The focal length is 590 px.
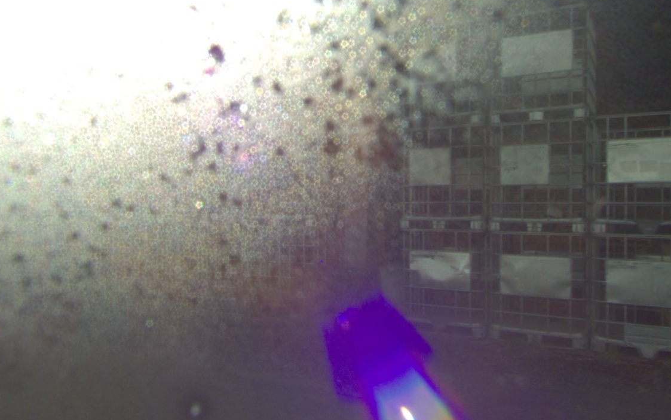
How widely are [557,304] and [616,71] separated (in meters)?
9.15

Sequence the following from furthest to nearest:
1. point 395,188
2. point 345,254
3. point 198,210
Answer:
point 395,188 > point 198,210 > point 345,254

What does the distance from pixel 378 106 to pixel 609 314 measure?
413cm

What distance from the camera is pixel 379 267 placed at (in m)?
7.59

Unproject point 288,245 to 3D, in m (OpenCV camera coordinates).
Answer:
(-0.78, 0.55, 9.48)

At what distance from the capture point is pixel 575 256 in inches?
290

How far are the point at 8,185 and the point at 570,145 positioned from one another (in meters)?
10.2

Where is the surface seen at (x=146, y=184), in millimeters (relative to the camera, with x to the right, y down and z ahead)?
(-3256, -420, 9844)

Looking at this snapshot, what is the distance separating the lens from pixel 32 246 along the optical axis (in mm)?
10350

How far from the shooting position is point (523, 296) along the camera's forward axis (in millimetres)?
6469

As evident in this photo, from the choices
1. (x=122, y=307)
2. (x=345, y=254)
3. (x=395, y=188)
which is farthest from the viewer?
(x=395, y=188)

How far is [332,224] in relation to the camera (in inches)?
318

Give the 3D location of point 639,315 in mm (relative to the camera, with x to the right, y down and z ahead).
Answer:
(3951, 1320, 8100)

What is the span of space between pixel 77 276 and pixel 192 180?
3.85 meters

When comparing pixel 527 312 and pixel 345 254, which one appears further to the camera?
pixel 527 312

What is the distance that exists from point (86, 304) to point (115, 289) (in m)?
0.50

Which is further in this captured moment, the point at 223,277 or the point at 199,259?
the point at 223,277

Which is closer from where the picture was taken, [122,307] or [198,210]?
[122,307]

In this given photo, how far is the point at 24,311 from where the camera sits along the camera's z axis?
8.06 metres

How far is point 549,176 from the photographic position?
638 cm

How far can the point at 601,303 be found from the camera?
675 cm

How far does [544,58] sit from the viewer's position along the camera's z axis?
6.39 m

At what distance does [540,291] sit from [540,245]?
152 cm
